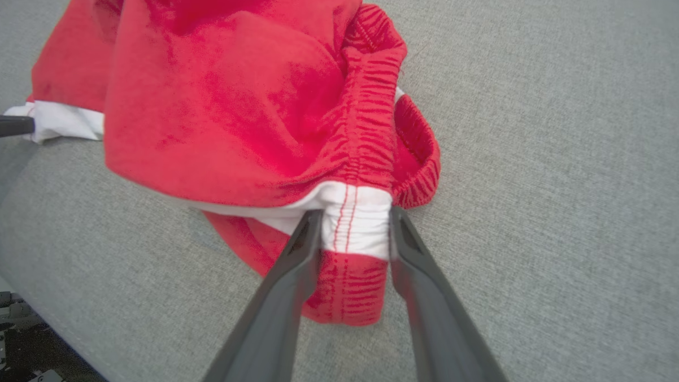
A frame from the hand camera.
For the log: distance between pixel <449, 100> and pixel <592, 29>? Report lengths in centimetres. Return JSON. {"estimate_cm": 14.6}
In this picture, how far from the camera is the elasticated waistband at <367, 121>? Report lengths in centimetres. Return JSON. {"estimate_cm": 10.9}
From the camera's point of view, is pixel <592, 29> or pixel <213, 96> farther away? Return JSON. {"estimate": "pixel <592, 29>"}
How far apart, point to point, are pixel <394, 13> and the elasticated waistband at <367, 121>? Report lengths in centimetres. Return JSON. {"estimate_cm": 14.9}
checking depth order, pixel <314, 197> or pixel <449, 100> nearer the camera? Return JSON. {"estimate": "pixel <314, 197>"}
Of pixel <404, 325> and pixel <394, 13>, which lies nearer to the camera? Return JSON. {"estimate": "pixel <404, 325>"}
